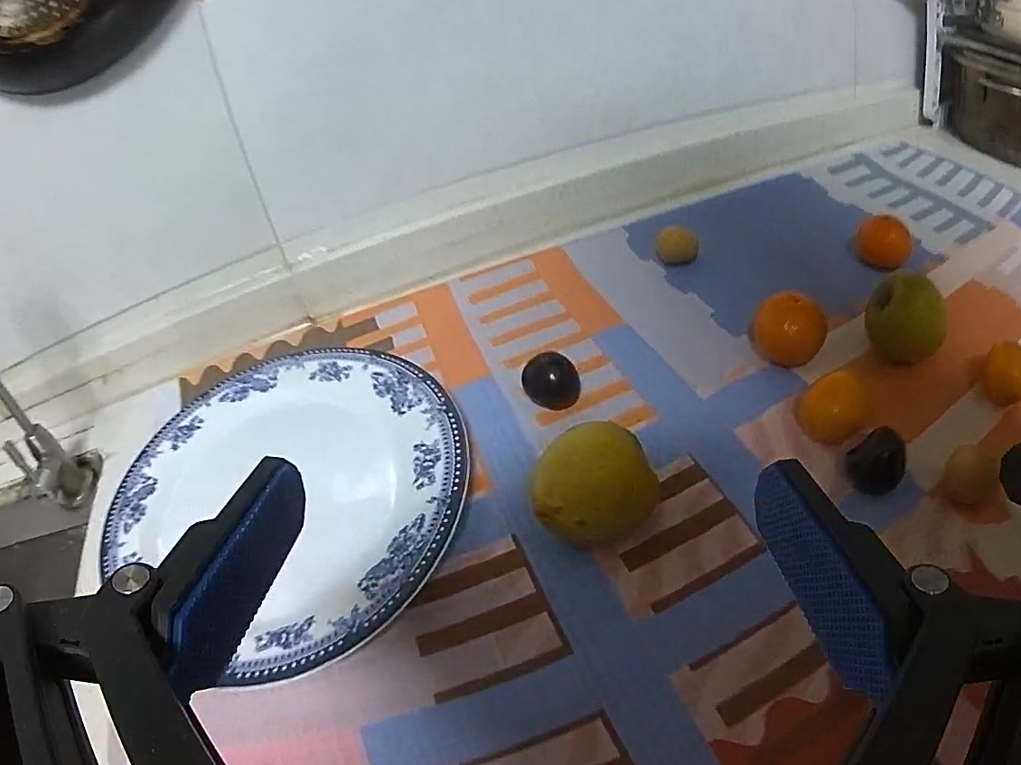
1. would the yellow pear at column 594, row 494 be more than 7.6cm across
No
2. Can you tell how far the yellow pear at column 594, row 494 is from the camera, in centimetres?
19.3cm
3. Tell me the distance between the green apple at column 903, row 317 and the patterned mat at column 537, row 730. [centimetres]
25.0cm
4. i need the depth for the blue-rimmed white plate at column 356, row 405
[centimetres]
30.1cm
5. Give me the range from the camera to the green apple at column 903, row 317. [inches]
9.3in
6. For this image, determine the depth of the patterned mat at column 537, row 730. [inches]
5.9in
